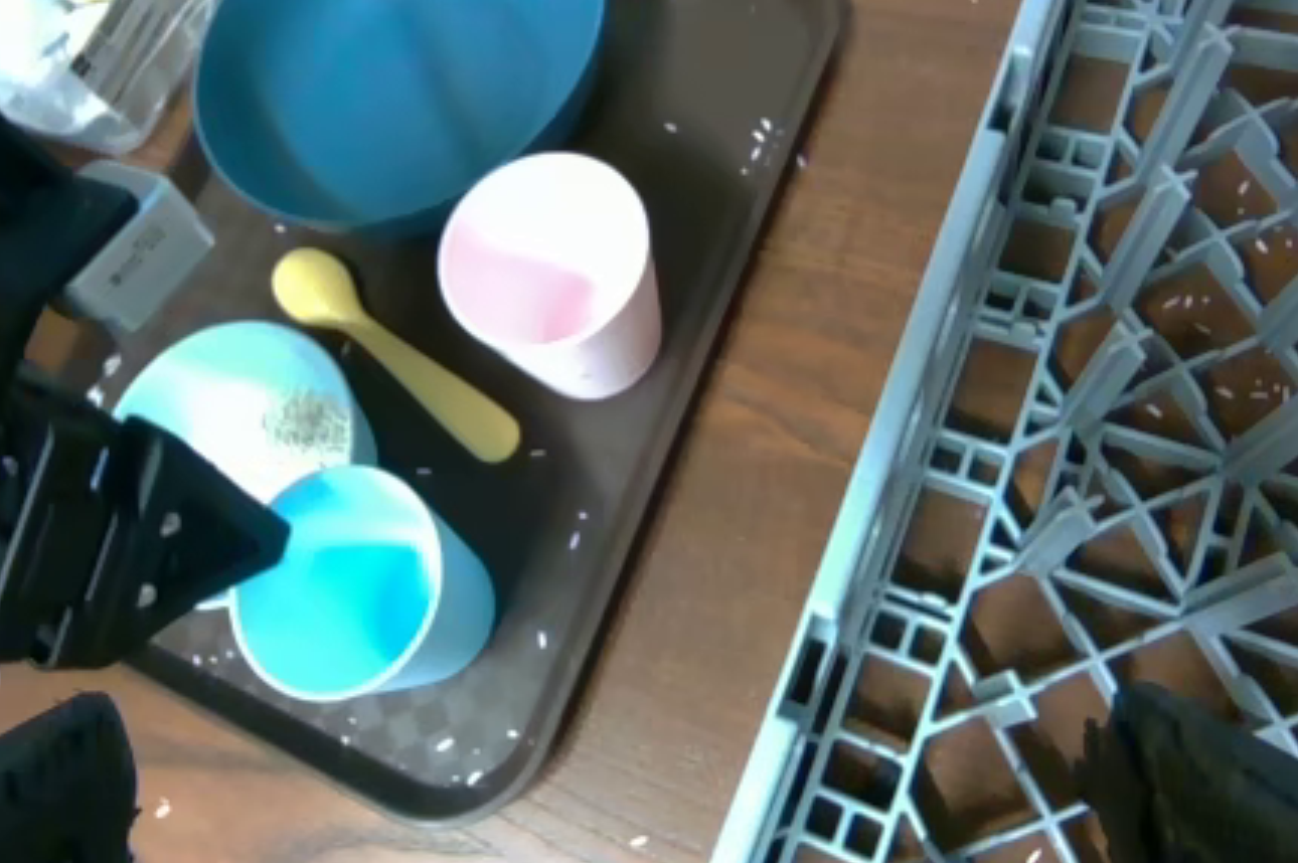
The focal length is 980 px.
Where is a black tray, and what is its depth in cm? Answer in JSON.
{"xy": [728, 7], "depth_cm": 46.0}
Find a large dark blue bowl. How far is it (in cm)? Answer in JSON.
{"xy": [406, 28], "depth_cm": 50.0}
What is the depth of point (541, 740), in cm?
36.4
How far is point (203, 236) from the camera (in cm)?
28.6
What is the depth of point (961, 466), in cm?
35.5
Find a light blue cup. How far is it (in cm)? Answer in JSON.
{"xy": [366, 617], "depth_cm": 37.3}
